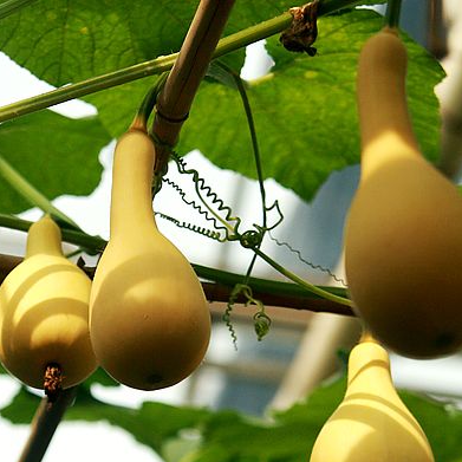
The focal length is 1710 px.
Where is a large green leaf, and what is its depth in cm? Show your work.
Location: (306, 110)
Edge pixels: (122, 119), (438, 67)
Size in the image = √((438 − 122)² + (119 − 67)²) = 320 px
Real size ≈ 27.8 cm
Depth = focal length × real size ÷ size in the image = 1710 × 27.8 ÷ 320 = 148.6 cm
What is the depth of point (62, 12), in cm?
131.4
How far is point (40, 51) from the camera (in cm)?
134.3
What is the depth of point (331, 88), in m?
1.429
